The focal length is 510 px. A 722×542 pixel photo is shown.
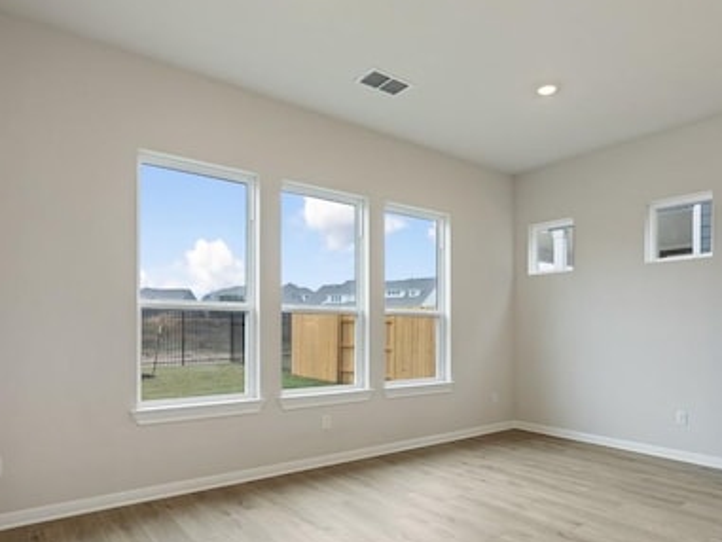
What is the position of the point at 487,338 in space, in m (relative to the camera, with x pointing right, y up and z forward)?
(1.45, -0.78, 5.60)

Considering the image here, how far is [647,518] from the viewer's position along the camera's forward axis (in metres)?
2.92

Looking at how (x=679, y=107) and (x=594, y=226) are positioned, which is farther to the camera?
(x=594, y=226)

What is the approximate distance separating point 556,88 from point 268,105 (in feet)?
7.38

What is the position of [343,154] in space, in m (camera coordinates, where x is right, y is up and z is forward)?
(-0.13, 1.01, 4.66)

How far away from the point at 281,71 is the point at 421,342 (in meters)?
2.83

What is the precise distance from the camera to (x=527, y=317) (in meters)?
5.73

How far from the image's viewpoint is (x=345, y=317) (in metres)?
4.69

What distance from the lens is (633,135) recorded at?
15.6ft

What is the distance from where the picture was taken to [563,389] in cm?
524

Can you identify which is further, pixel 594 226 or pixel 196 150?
pixel 594 226

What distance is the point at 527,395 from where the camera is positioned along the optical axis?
563cm

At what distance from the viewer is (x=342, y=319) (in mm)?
4671

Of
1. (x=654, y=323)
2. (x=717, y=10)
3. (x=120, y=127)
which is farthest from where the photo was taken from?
(x=654, y=323)

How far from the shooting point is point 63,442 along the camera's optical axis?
3.17 meters

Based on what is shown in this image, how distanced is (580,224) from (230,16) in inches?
151

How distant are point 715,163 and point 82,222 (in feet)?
16.1

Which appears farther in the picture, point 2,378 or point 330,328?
point 330,328

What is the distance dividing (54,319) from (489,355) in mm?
4158

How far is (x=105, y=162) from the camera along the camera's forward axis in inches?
138

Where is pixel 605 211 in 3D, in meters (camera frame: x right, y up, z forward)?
(2.48, 0.59, 5.03)

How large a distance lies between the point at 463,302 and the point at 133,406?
11.0 feet

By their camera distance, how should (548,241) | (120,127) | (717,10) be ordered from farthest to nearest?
(548,241), (120,127), (717,10)
